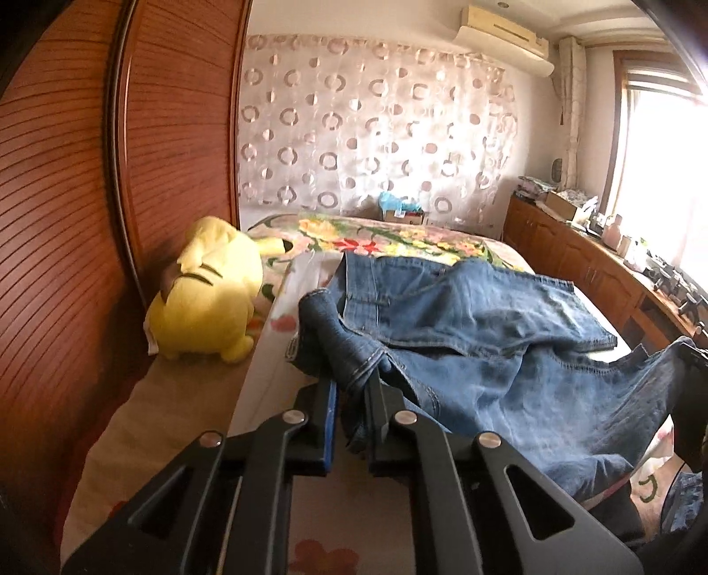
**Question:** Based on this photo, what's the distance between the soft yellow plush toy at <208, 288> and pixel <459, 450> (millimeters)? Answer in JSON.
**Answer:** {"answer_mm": 532}

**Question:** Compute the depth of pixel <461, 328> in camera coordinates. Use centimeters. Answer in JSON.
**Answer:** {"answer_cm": 33.2}

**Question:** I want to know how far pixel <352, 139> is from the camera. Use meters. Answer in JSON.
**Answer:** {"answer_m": 1.802}

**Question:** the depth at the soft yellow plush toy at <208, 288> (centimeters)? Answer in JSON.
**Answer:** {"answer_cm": 48.8}

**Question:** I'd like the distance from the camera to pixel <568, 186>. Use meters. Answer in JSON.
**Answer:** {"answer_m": 1.559}

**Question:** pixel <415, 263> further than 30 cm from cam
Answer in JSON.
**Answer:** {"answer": true}

